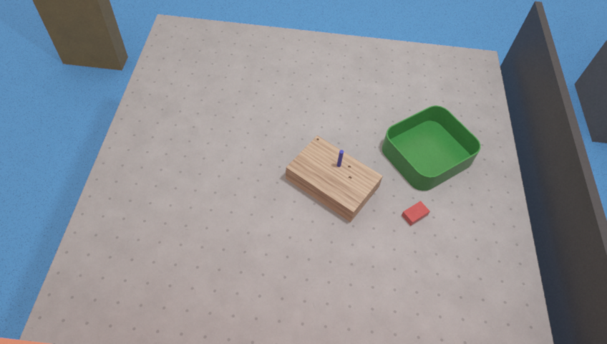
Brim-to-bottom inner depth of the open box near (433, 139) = 6 cm
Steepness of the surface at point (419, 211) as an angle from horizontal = 1°
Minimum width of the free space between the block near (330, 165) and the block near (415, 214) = 8 cm
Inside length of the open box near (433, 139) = 19 cm
